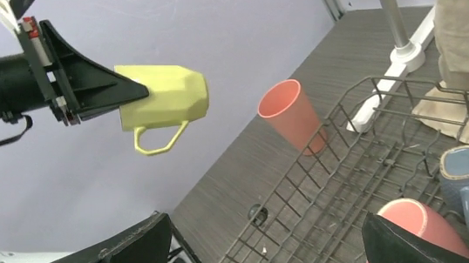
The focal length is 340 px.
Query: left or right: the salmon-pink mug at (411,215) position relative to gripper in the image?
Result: right
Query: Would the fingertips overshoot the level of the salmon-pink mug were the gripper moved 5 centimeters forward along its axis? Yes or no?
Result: no
